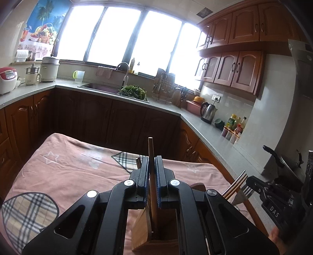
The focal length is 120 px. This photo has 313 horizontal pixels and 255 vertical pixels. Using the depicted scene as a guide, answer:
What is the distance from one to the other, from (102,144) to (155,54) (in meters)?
1.516

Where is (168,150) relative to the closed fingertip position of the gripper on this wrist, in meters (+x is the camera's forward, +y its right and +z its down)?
(1.213, 0.198, 0.209)

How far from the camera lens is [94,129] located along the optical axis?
48.23 inches

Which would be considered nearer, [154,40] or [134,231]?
[134,231]

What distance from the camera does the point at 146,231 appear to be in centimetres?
11.6

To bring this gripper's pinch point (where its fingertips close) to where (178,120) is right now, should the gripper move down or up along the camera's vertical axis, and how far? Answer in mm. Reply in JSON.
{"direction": "up", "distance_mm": 119}

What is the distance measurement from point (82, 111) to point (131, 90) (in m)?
0.605

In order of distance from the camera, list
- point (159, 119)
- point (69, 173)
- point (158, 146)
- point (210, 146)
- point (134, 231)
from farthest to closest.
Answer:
point (158, 146)
point (159, 119)
point (210, 146)
point (69, 173)
point (134, 231)

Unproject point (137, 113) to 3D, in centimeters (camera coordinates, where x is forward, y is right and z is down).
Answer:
(121.1, -13.7, -14.8)

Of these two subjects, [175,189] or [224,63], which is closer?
[175,189]

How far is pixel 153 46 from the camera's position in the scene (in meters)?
1.579

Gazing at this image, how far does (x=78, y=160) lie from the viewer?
343 mm

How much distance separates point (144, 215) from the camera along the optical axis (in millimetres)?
149

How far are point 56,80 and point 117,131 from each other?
1.101 m

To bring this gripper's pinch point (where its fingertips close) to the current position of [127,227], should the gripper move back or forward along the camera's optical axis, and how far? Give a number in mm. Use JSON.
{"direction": "forward", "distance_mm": 77}

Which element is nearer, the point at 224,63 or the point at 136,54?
the point at 224,63

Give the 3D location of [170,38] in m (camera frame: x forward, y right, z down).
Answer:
(1.545, 0.322, -1.458)

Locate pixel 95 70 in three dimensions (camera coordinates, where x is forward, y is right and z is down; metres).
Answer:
(1.437, -0.768, -0.810)

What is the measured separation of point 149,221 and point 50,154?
1.246 feet

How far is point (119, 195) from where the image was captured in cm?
6.5

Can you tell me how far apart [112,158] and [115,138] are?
92.3 cm

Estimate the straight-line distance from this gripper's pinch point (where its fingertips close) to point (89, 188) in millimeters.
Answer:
251

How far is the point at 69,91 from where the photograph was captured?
1.001m

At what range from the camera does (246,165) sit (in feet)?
1.897

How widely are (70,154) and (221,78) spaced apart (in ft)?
4.606

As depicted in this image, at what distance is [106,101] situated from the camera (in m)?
1.115

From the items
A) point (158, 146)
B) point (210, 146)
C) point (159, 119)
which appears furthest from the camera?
point (158, 146)
